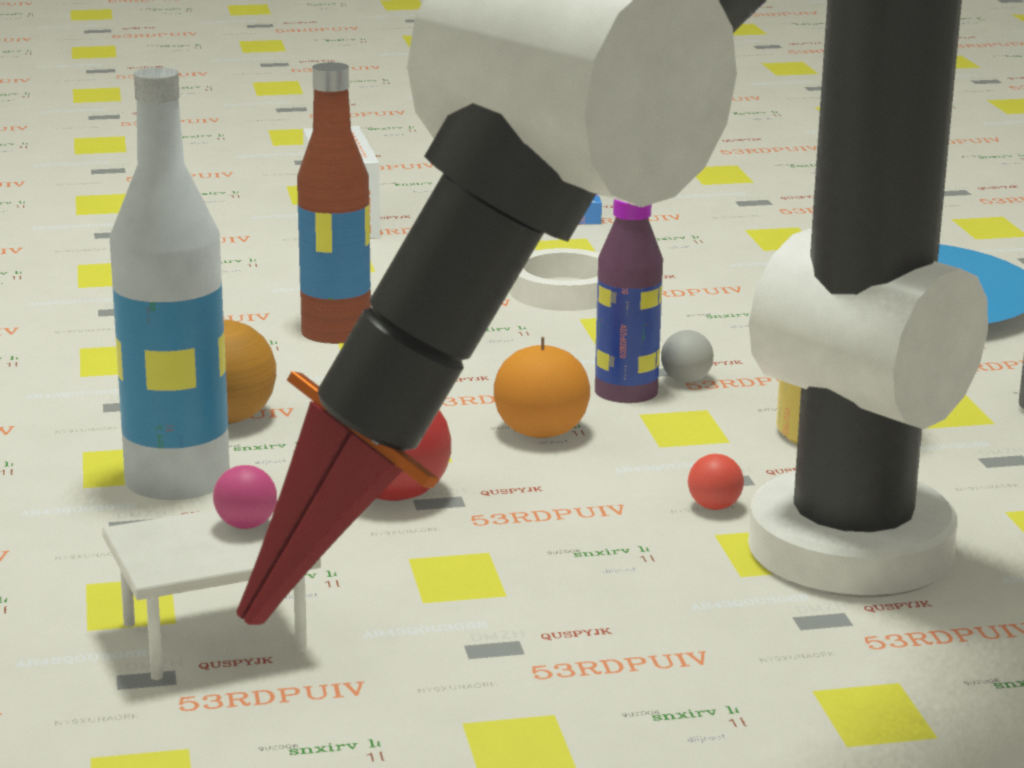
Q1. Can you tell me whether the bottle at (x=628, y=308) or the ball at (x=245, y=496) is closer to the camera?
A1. the ball

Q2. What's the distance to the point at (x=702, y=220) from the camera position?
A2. around 2.15 meters

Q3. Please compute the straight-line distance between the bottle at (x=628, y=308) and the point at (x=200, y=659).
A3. around 0.50 meters

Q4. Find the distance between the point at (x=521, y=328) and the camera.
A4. around 1.86 meters

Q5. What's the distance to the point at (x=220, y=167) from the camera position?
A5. around 2.29 meters

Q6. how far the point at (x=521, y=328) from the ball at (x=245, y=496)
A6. around 0.57 meters

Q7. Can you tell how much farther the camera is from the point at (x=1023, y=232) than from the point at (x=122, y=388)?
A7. around 0.59 meters

